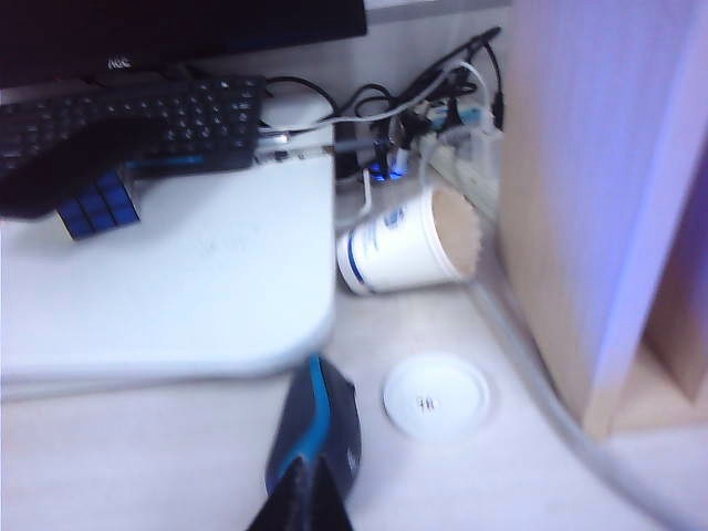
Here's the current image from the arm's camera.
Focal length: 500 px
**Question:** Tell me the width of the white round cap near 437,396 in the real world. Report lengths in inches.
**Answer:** 2.9 in.

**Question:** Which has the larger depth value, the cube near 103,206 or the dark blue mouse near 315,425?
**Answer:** The cube.

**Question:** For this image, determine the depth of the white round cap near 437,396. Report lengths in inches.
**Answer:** 13.4 in.

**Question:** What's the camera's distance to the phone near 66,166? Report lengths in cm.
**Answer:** 41.2 cm.

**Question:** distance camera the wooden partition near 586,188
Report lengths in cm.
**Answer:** 26.1 cm.

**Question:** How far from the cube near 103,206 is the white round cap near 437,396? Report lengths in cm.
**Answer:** 32.2 cm.

